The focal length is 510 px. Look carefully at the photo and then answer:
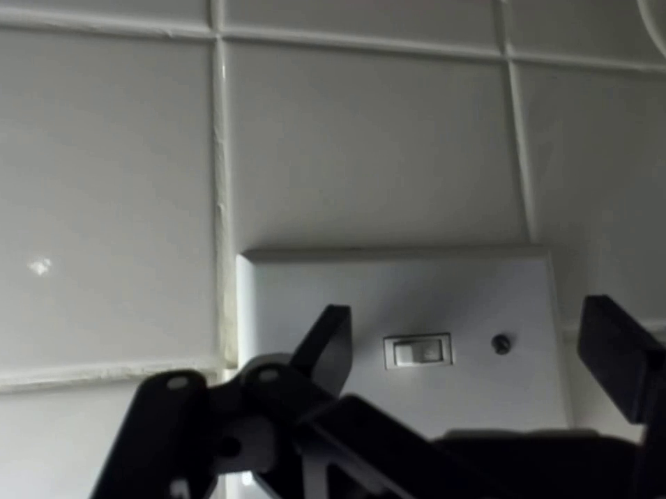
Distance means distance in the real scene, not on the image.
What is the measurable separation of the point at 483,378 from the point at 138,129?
140 mm

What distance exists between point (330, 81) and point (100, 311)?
10.7 cm

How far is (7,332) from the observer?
0.151 m

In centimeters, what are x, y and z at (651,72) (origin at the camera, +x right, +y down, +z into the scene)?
(13.9, -7.8, 21.5)

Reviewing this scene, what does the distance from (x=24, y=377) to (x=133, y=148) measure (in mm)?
74

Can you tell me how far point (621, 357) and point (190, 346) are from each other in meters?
0.127

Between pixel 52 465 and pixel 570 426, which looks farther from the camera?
pixel 570 426

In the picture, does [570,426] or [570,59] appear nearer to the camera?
[570,426]

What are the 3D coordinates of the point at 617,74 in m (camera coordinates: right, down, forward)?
(0.122, -0.075, 0.211)

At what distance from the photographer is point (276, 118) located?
177 mm

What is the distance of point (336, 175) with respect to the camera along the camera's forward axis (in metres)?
0.178

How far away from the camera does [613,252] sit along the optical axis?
196 millimetres

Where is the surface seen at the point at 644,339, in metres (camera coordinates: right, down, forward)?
(0.082, 0.024, 0.129)

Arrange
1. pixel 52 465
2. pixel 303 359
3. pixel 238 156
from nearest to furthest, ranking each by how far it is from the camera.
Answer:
pixel 303 359 → pixel 52 465 → pixel 238 156

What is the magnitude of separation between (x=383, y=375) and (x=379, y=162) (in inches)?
2.92

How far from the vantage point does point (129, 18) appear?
17.3 cm

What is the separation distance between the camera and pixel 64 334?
0.154 metres

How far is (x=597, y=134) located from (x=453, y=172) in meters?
0.068

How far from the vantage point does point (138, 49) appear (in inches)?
6.77

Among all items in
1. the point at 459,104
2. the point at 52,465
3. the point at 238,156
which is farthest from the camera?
the point at 459,104

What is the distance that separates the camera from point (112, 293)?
0.158 meters

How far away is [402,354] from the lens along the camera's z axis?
166 mm
